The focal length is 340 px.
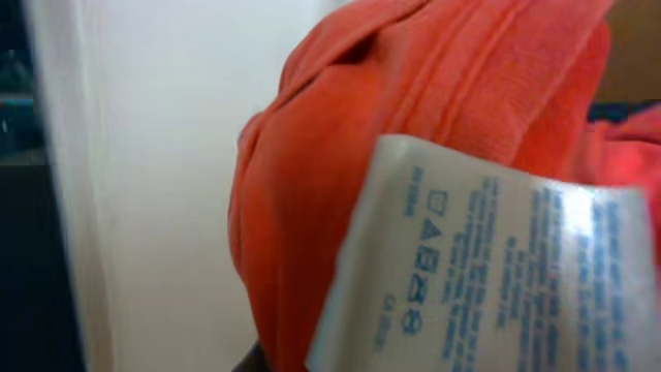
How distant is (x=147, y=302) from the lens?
31.6cm

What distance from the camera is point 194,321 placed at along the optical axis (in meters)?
0.348

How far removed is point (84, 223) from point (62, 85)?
0.108 meters

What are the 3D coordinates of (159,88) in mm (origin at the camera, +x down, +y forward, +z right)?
(-73, 249, -128)

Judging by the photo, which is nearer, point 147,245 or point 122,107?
point 122,107

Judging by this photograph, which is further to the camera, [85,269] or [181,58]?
[85,269]

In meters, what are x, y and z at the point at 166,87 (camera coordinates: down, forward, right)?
(-0.075, 0.251, -0.124)

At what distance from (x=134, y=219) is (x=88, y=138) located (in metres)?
0.076

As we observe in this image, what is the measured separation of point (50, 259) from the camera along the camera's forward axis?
28.2 cm

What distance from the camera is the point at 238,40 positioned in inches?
10.43

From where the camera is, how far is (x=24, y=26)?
21.6 centimetres

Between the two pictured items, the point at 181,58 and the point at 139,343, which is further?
the point at 139,343

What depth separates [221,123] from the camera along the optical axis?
0.940 feet

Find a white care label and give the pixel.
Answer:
[496,270]

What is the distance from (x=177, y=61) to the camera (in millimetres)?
248

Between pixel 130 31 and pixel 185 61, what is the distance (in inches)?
1.51

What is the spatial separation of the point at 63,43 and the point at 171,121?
0.260ft

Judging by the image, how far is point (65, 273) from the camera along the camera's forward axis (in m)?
0.289
